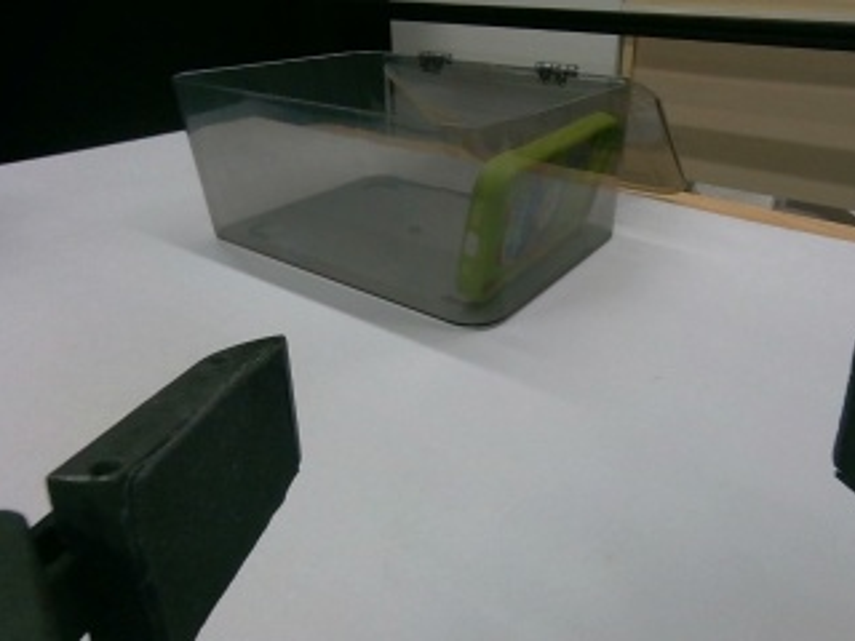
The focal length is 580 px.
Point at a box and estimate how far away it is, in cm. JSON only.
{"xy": [407, 172], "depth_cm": 26.0}
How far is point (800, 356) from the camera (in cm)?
27.1
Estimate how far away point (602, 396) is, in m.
0.244
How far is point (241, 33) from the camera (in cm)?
141.6
